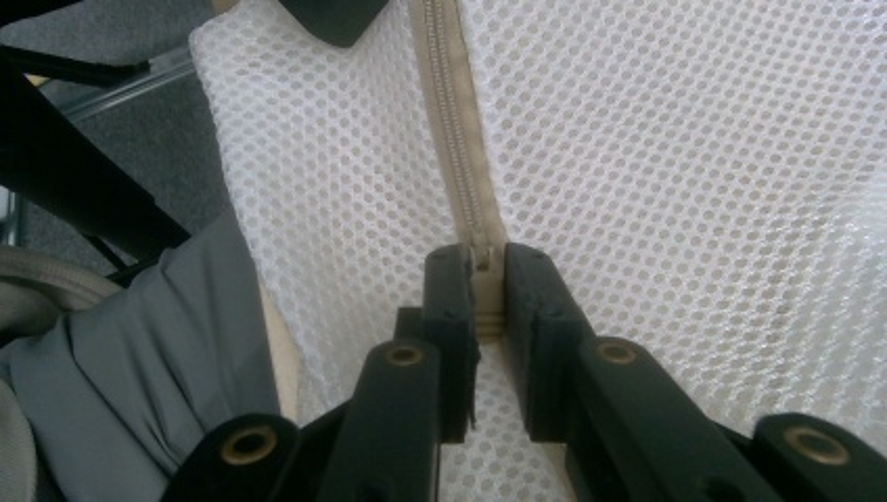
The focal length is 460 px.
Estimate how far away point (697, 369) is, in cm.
9.7
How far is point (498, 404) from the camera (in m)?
0.095
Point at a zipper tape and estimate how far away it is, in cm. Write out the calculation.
Pixel: (461, 157)
Edge pixels: (442, 172), (489, 162)
Size in the image = √((489 - 442)² + (172 - 162)²) = 48 px
Physical size ≈ 1.2 cm
Depth = focal length × physical size / size in the image = 460 × 1.2 / 48 = 11.5 cm
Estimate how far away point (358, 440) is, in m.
0.052
